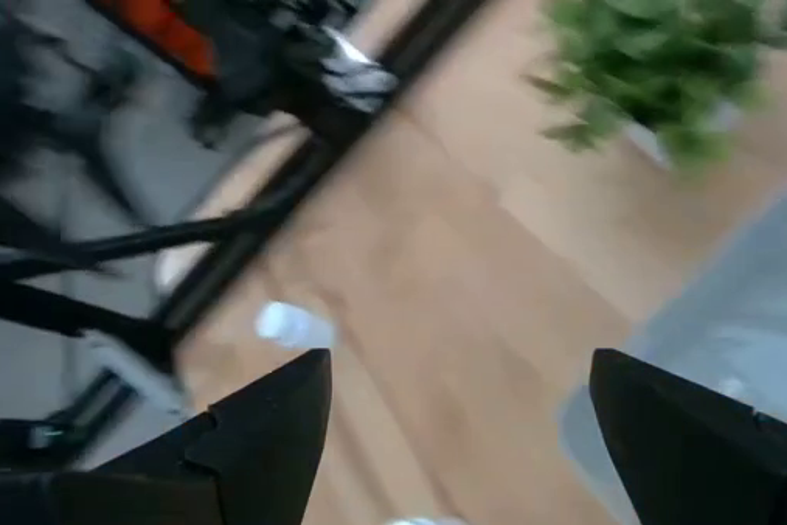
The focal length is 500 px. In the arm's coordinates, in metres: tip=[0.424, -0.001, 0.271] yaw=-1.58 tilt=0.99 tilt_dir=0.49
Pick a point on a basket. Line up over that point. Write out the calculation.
Basket: pixel (781, 342)
Spot straight below the gripper: (685, 472)
Gap right in the picture: about 0.068 m
Gap up in the picture: about 0.071 m
Picture right, in the arm's axes = (cos(yaw), sin(yaw)) = (cos(-1.58), sin(-1.58)) = (-0.009, -1.000)
Picture up, in the arm's axes = (-sin(yaw), cos(yaw)) = (1.000, -0.009)
Move = gap right * picture right + gap up * picture up = 0.068 * (-0.009, -1.000) + 0.071 * (1.000, -0.009) = (0.070, -0.069) m
Target = tip + move = (0.424, -0.001) + (0.070, -0.069) = (0.494, -0.070) m
Distance to move = sqrt(0.070^2 + (-0.069)^2) = 0.098 m
Lined up before moving (within 0.02 m)? 0.098 >= 0.02, so no
